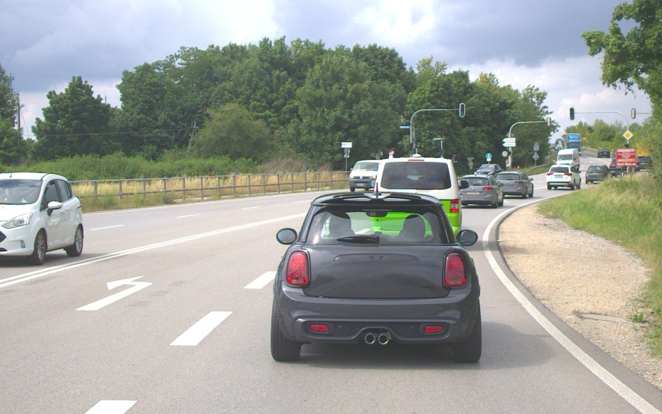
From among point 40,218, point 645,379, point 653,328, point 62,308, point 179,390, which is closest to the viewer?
point 179,390

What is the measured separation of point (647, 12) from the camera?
2554cm

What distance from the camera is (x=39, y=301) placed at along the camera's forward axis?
15.9 metres

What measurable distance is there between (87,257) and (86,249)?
2296 mm

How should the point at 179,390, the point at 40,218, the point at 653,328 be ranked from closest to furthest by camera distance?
the point at 179,390
the point at 653,328
the point at 40,218

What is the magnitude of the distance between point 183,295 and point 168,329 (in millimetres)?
3733

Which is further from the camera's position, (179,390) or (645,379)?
(645,379)

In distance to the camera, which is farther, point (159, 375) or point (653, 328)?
point (653, 328)

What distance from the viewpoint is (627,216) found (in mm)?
43370

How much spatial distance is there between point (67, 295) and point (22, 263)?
605 centimetres

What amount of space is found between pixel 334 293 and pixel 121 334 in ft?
11.5

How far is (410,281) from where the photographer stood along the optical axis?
10.1 m

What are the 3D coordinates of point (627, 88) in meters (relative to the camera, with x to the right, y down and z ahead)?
(6.01, -2.38, 26.58)

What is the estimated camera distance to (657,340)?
13044 mm

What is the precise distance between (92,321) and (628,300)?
759cm

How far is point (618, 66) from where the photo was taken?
26.6m

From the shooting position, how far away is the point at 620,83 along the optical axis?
87.6 feet

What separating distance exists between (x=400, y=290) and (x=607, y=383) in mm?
1714

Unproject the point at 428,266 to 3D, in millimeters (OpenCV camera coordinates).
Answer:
(744, 451, 10000)

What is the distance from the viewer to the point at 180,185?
235 feet

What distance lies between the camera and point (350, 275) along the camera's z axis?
9.80m

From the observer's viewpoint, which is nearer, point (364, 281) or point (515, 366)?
point (364, 281)

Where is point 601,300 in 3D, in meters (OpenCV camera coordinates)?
(3.63, 1.24, 17.68)
